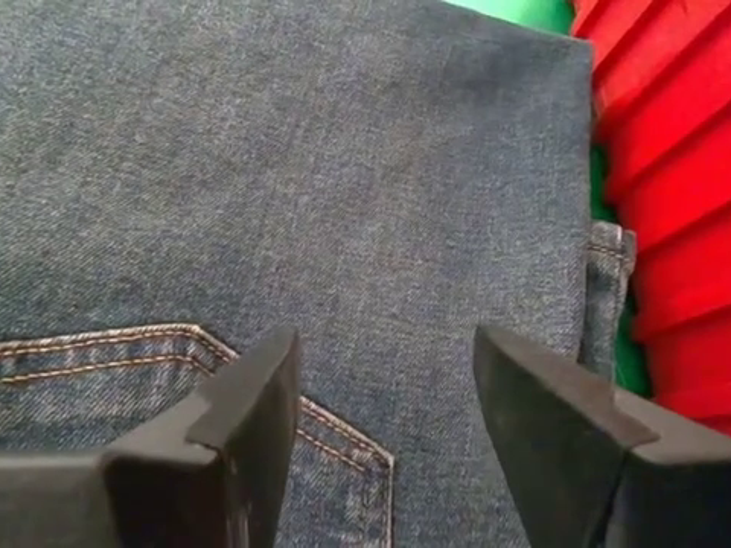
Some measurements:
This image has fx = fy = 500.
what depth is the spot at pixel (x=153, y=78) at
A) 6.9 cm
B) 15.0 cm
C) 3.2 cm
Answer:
B) 15.0 cm
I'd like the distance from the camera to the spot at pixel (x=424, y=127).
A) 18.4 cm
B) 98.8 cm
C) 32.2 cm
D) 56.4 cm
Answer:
A) 18.4 cm
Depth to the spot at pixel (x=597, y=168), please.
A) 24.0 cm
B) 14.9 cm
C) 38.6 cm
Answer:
A) 24.0 cm
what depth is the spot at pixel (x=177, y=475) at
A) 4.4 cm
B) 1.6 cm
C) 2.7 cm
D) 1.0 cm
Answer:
A) 4.4 cm
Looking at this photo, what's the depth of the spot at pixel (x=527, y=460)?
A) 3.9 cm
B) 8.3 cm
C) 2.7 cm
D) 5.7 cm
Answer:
B) 8.3 cm
